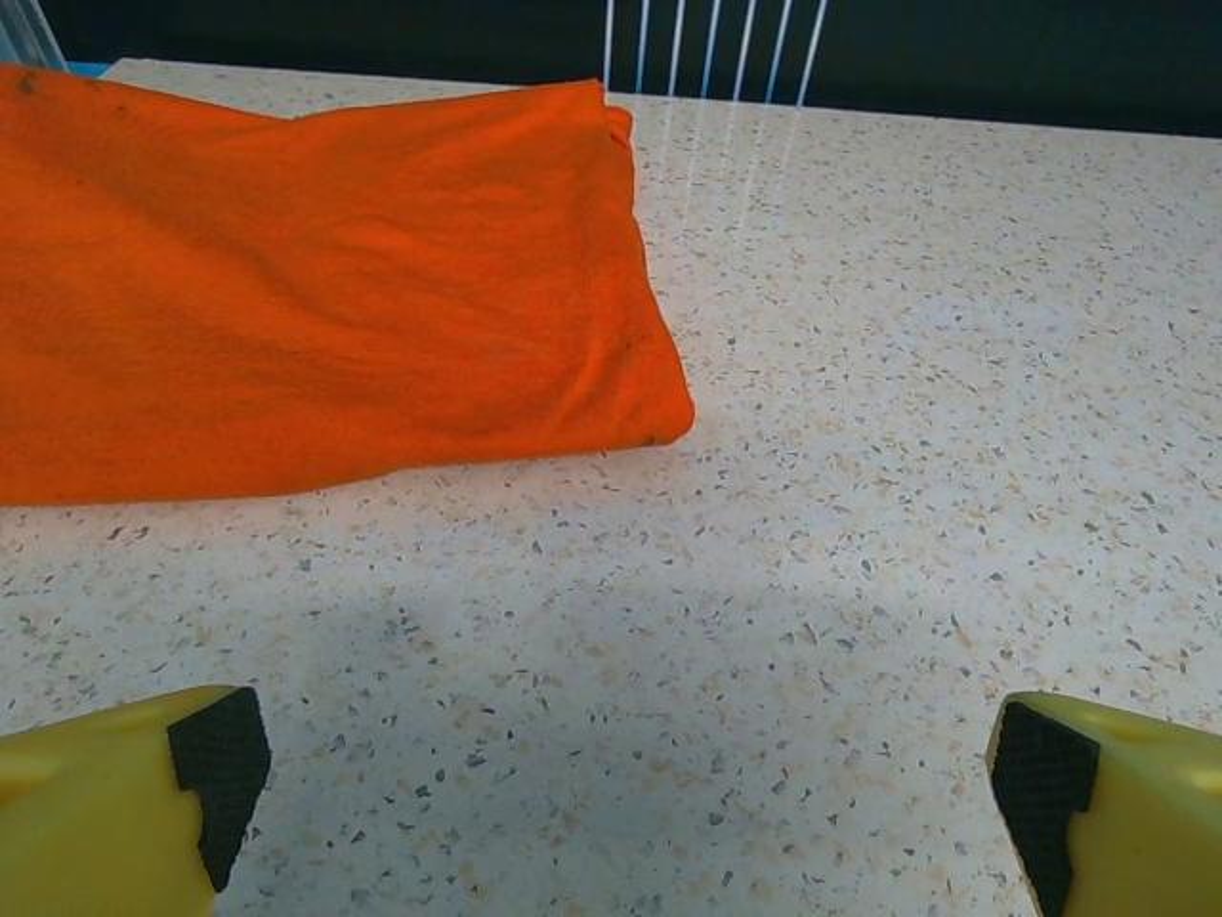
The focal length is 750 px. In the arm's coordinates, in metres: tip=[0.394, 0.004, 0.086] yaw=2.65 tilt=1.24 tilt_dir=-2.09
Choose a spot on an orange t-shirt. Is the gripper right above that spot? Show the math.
Orange t-shirt: pixel (306, 287)
Going straight down, the gripper lands at: (591, 887)
Offset right in the picture ≈ -0.099 m
Offset up in the picture ≈ 0.162 m
Picture right, in the arm's axes = (cos(yaw), sin(yaw)) = (cos(2.65), sin(2.65)) = (-0.882, 0.472)
Picture up, in the arm's axes = (-sin(yaw), cos(yaw)) = (-0.472, -0.882)
Move = offset right × picture right + offset up × picture up = -0.099 × (-0.882, 0.472) + 0.162 × (-0.472, -0.882) = (0.011, -0.190) m
Goal = tip + move = (0.394, 0.004) + (0.011, -0.190) = (0.405, -0.186) m
Distance to move = √(0.011² + (-0.190)²) = 0.190 m
Lined up (within 0.02 m)? 0.190 ≥ 0.02, so no
